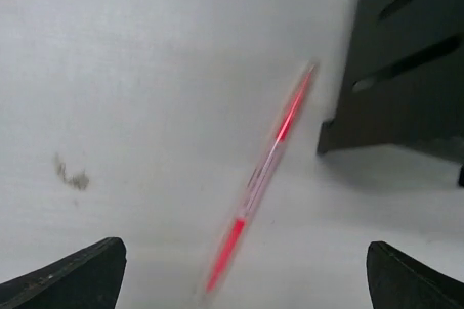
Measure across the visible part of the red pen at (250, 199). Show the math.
True size ≈ 15.5 cm
Edge pixels: (205, 296), (314, 63)
Apparent size = √((314 - 205)² + (296 - 63)²) = 257 px
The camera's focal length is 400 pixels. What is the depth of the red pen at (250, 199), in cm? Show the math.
Distance = focal length · true size / apparent size = 400 · 15.5 / 257 = 24.1 cm
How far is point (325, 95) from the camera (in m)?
0.247
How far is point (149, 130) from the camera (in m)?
0.225
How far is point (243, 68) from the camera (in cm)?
23.5
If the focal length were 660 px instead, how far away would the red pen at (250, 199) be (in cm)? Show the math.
Distance = focal length · true size / apparent size = 660 · 15.5 / 257 = 39.8 cm
